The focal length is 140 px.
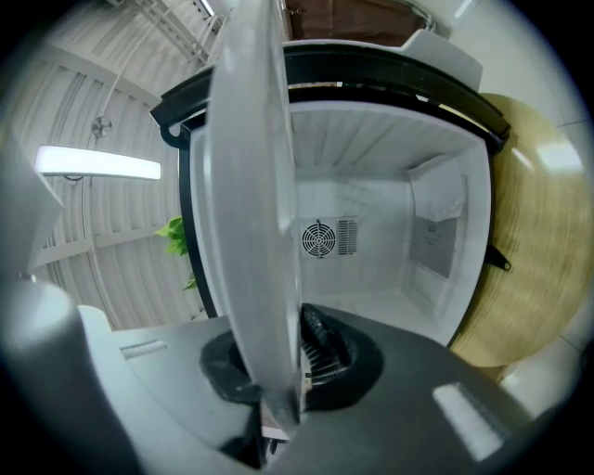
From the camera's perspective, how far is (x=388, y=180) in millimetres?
270

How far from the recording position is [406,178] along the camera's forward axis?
26.6 centimetres

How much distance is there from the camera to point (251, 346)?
0.153 feet

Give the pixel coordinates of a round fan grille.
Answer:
[320, 239]

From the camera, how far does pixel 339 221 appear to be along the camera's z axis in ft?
0.968
